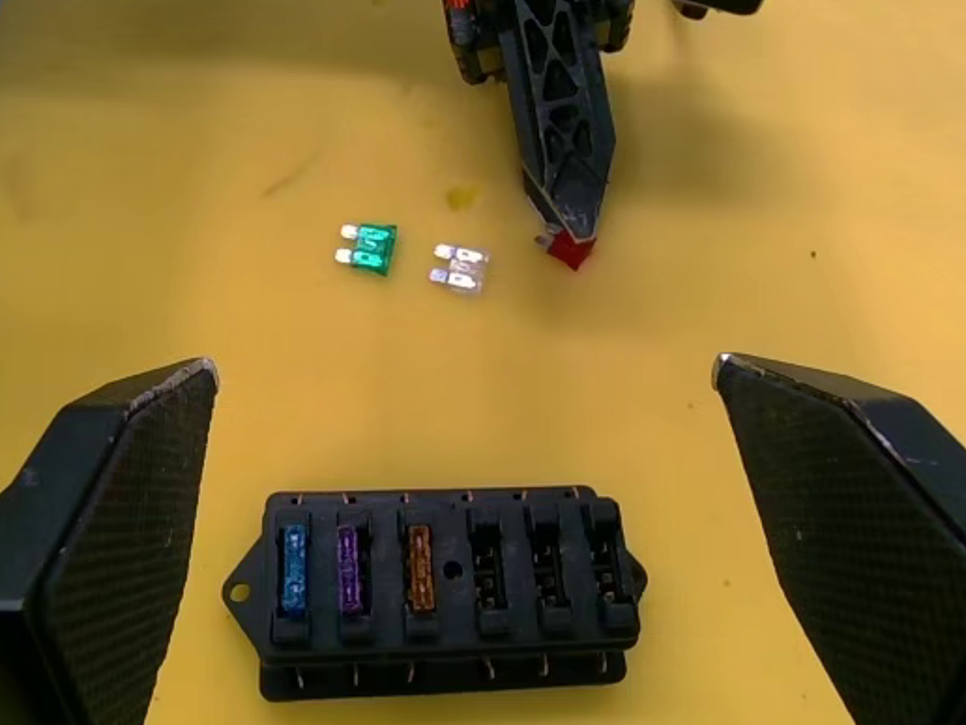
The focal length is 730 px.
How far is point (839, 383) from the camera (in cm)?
8.2
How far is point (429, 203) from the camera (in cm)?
25.7
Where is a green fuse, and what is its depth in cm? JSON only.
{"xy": [371, 255], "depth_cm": 24.1}
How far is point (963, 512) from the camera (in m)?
0.06
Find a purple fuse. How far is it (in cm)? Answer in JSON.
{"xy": [347, 536], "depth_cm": 17.4}
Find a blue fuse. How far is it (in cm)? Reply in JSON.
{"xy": [296, 532], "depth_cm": 17.2}
